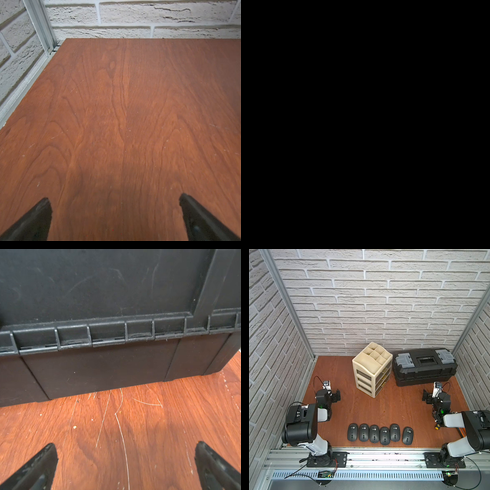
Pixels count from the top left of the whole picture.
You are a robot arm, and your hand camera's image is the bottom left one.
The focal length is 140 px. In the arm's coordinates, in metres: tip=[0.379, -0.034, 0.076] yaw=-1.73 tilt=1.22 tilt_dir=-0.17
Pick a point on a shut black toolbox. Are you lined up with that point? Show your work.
Shut black toolbox: at (85, 302)
Going straight down, the gripper lands at: (125, 473)
Error right in the picture ≈ -0.036 m
Error up in the picture ≈ 0.080 m
Picture right, in the arm's axes = (cos(yaw), sin(yaw)) = (cos(-1.73), sin(-1.73)) = (-0.159, -0.987)
Picture up, in the arm's axes = (-sin(yaw), cos(yaw)) = (0.987, -0.159)
Move = error right × picture right + error up × picture up = -0.036 × (-0.159, -0.987) + 0.080 × (0.987, -0.159) = (0.085, 0.023) m
New position = tip + move = (0.379, -0.034) + (0.085, 0.023) = (0.464, -0.011) m
Distance to move = √(0.085² + 0.023²) = 0.088 m
Lined up (within 0.02 m)? 0.088 ≥ 0.02, so no
